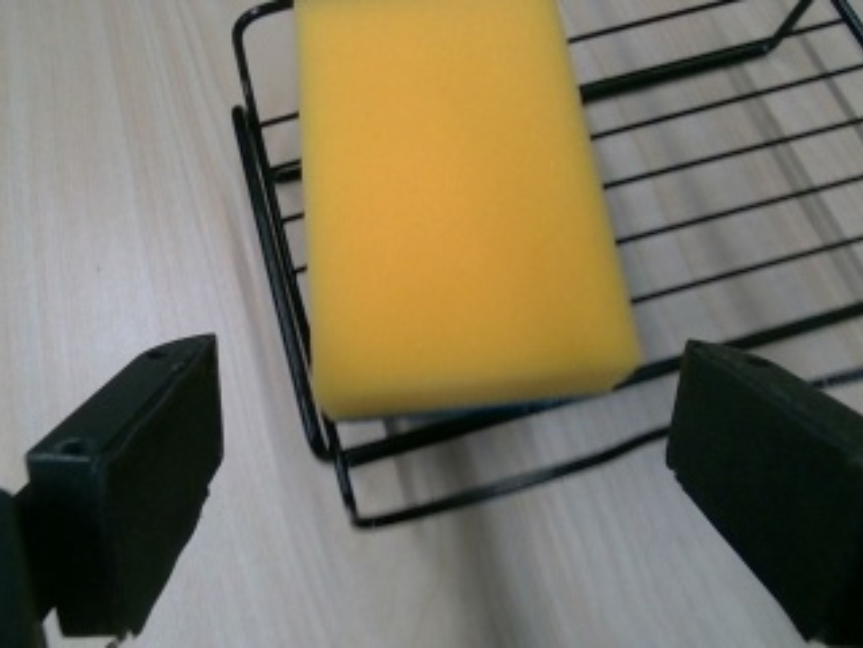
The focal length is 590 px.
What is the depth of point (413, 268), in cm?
12.7
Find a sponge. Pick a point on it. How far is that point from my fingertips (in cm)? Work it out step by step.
Where the fingertips would meet: at (433, 357), depth ≈ 11.2 cm
Sponge: at (470, 309), depth ≈ 12.3 cm
Ahead = object depth - fingertip depth = 12.3 - 11.2 = 1.1 cm
Right of the fingertips ≈ 0.9 cm
Down from the fingertips ≈ -1.0 cm
Distance = √(ahead² + right² + down²) = √(1.1² + 0.9² + (-1.0)²) = 1.7 cm
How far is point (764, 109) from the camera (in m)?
0.213
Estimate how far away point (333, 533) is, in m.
0.176
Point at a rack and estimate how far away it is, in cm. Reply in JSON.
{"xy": [815, 63], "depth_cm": 21.8}
